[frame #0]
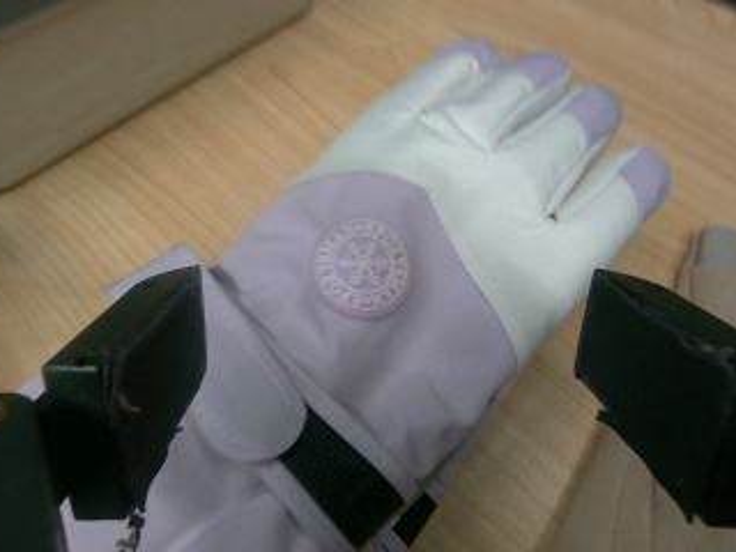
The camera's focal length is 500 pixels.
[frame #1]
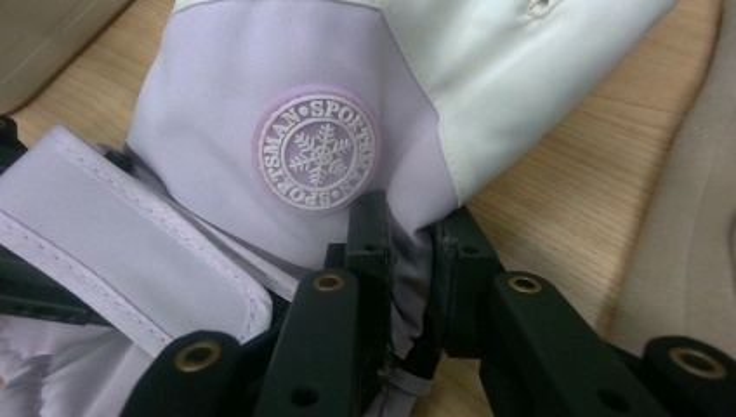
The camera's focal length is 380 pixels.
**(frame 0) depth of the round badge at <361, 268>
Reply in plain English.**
I'd estimate 13.9 cm.

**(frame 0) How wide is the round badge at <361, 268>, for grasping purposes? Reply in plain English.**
roughly 2.7 cm

